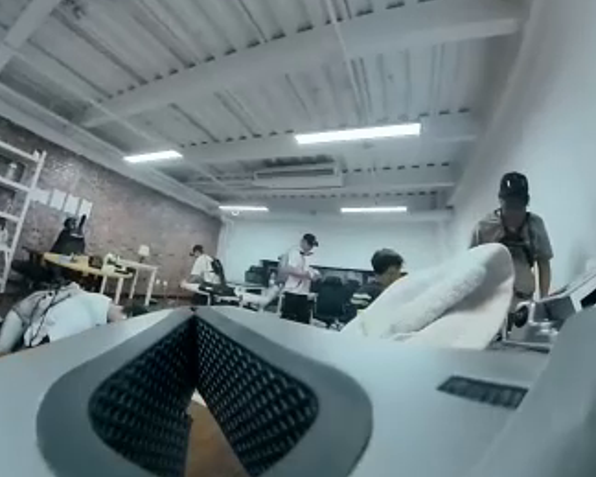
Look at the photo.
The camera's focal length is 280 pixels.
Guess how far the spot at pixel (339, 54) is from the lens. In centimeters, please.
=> 195.8 centimeters
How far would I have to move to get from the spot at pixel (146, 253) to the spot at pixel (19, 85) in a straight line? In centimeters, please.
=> 387.4 centimeters
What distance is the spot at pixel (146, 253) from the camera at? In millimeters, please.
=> 5039 millimeters
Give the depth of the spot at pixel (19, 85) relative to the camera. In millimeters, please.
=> 2232 millimeters
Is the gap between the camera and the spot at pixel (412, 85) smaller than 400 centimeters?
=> yes
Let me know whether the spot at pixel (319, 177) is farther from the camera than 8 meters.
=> no
